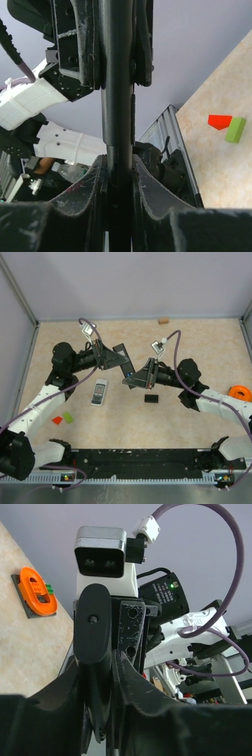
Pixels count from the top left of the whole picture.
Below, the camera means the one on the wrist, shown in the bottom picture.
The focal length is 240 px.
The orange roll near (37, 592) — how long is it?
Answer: Approximately 0.146 m.
